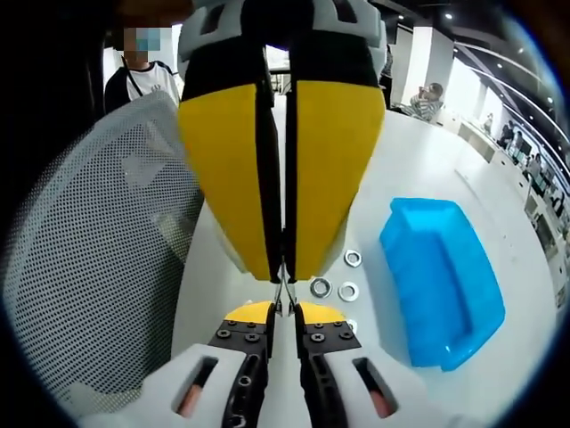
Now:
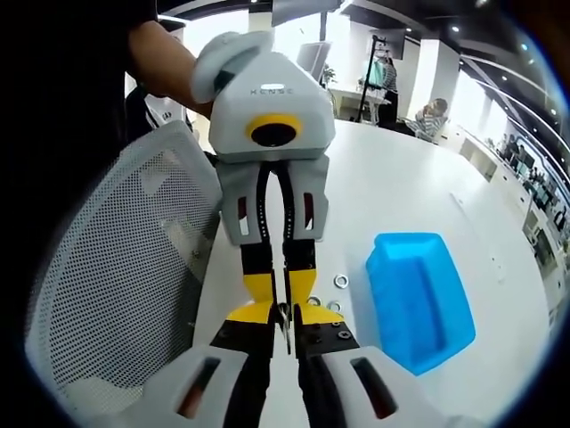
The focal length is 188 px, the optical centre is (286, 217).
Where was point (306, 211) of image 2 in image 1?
moved
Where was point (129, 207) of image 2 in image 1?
[101, 181]
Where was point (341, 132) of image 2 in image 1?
hidden
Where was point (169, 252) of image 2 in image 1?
[145, 233]
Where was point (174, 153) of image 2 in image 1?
[154, 124]
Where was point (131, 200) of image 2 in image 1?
[103, 173]
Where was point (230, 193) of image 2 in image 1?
moved
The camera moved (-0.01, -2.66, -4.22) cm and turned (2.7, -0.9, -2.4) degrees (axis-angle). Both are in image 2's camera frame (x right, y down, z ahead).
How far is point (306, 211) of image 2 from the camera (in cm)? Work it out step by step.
Same point in image 1: it moved, so can't triangulate
Depth ≈ 13.5 cm
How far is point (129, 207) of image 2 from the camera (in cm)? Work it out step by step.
Same point in image 1: (101, 181)
Lens distortion: too large to triangulate
Depth ≈ 16.3 cm
